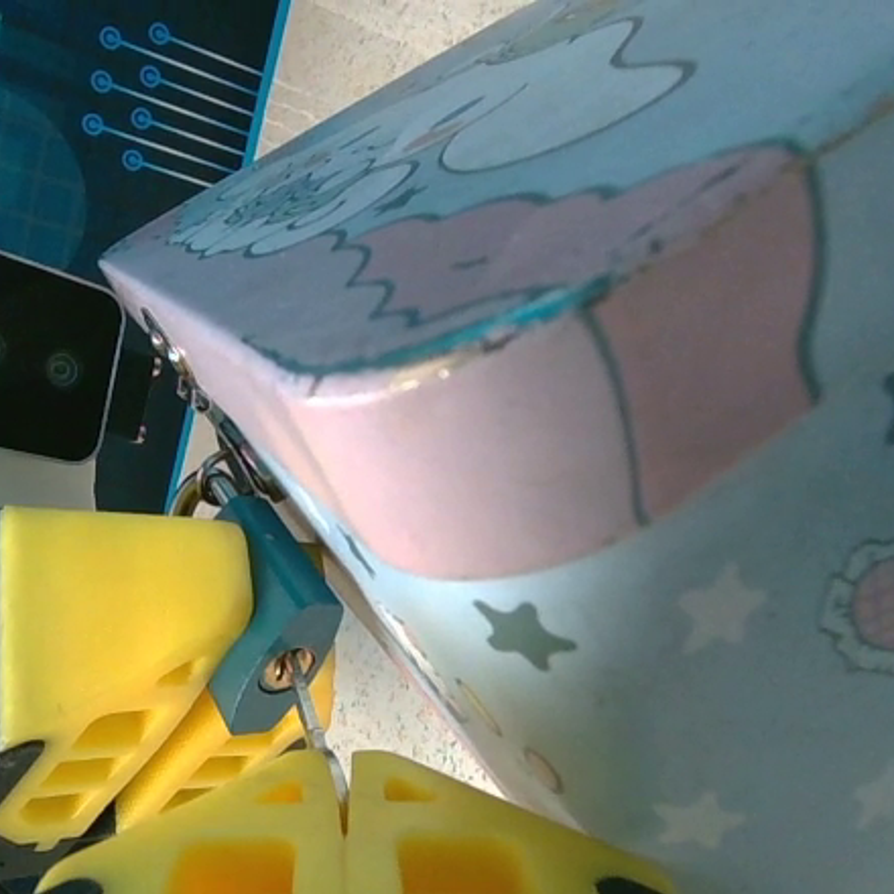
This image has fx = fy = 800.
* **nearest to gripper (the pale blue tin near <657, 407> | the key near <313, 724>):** key
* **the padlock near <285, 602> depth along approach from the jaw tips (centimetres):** 1.8
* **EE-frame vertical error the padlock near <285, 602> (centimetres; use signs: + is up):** +1.5
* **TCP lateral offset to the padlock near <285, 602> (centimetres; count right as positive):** -0.8
